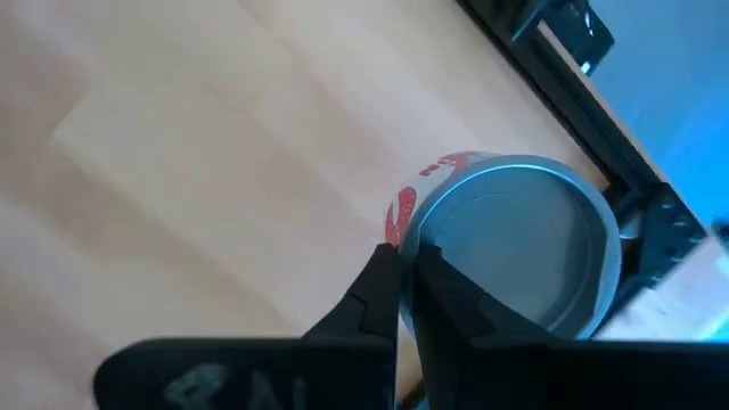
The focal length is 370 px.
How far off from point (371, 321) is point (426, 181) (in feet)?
0.176

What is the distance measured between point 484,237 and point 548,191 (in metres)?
0.023

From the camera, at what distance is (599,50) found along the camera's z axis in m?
0.252

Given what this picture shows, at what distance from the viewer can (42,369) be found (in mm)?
249

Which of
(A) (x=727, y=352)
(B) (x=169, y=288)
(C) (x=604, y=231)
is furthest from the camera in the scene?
(B) (x=169, y=288)

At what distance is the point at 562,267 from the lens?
0.372 feet

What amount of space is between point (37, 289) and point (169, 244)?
3.50 inches

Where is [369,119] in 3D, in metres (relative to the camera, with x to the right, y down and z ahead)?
(0.004, -0.057, 0.245)

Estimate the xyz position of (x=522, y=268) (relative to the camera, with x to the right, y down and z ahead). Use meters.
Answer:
(0.049, 0.020, 0.112)

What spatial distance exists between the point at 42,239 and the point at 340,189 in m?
0.193

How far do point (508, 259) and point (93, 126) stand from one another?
0.806 ft

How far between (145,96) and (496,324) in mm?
241

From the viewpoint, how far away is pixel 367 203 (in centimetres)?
25.7

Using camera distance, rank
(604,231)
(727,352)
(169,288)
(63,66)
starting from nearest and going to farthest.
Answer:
(727,352) → (604,231) → (63,66) → (169,288)

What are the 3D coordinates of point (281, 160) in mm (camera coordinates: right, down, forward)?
(-54, -29, 243)

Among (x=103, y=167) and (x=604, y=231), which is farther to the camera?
(x=103, y=167)

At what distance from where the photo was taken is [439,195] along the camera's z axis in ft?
0.321

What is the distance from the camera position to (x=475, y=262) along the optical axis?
0.363 ft

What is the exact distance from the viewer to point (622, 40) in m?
0.256

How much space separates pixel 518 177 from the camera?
0.108 m

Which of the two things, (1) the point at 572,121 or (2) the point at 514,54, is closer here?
(2) the point at 514,54

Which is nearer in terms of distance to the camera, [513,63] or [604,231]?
[604,231]

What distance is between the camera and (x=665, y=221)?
0.269 meters
